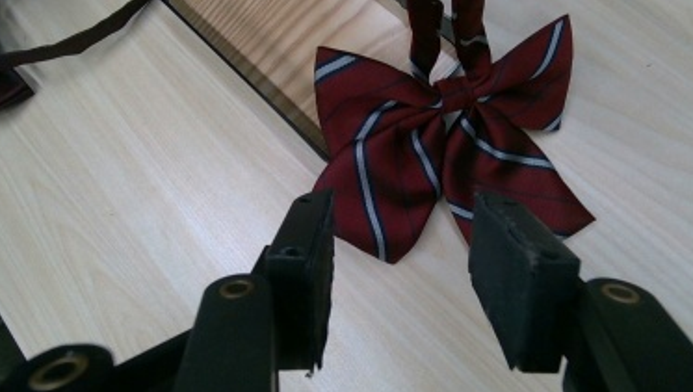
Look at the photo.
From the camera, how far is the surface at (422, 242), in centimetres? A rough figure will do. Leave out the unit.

22

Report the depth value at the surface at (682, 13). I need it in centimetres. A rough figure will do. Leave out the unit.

21

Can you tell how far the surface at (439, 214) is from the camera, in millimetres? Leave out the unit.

223

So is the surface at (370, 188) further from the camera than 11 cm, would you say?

yep

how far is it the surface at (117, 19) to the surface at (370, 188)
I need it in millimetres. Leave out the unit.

222

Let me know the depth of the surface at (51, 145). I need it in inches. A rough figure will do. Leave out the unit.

11

